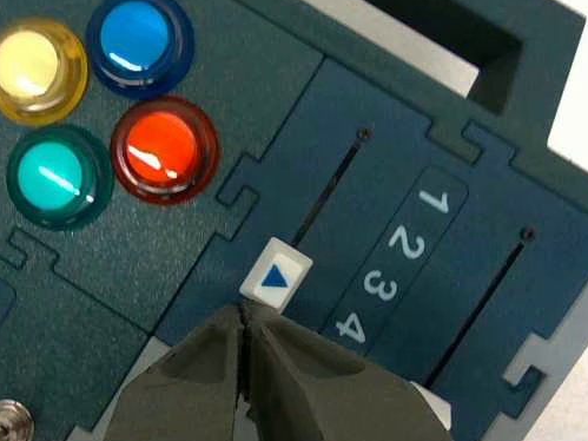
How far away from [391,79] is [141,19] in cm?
7.5

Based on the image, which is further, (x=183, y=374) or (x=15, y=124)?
(x=15, y=124)

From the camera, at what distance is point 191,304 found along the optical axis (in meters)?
0.149

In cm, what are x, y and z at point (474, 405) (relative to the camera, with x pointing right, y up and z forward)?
(5.2, -5.5, 15.7)

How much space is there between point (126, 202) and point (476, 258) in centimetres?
10.5

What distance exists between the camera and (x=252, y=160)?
0.494 ft

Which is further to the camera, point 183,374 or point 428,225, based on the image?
point 428,225

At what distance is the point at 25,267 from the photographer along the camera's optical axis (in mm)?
144

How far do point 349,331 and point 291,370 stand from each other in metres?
0.064

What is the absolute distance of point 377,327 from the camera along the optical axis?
0.506ft

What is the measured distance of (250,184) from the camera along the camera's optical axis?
15.1 centimetres

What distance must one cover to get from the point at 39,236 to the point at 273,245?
0.072 m

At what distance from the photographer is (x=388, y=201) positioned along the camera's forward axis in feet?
0.507

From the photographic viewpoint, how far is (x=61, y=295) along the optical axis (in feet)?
0.477

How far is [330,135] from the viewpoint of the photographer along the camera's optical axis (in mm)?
153

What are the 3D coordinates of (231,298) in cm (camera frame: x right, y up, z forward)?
(-1.9, -2.4, 15.0)

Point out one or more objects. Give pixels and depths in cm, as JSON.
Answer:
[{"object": "bottom slider", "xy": [277, 276], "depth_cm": 15.0}]

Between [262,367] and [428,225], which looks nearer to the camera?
[262,367]
